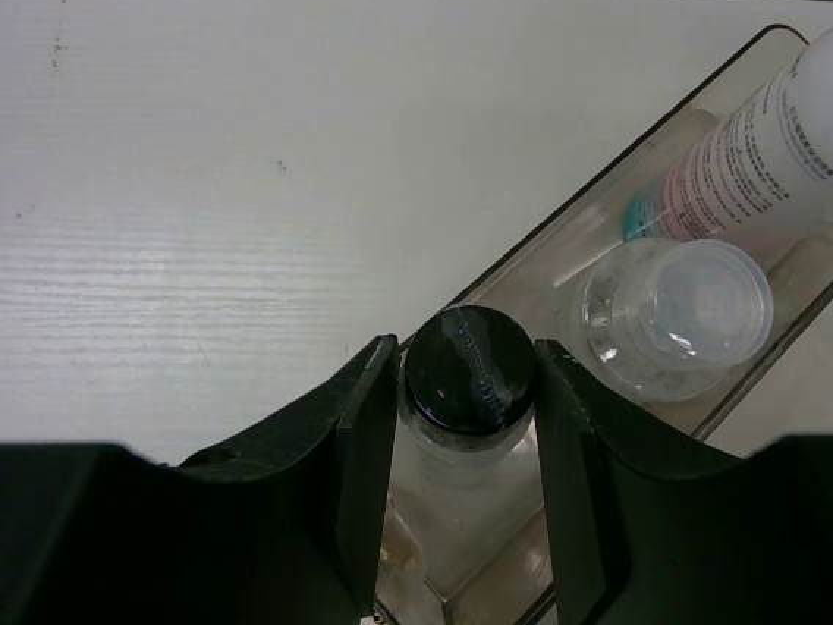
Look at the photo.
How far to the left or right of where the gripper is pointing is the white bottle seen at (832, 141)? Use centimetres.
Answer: right by 8.2
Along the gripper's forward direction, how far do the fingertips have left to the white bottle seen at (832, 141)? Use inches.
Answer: 0.9
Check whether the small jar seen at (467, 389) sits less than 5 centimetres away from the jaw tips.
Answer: yes
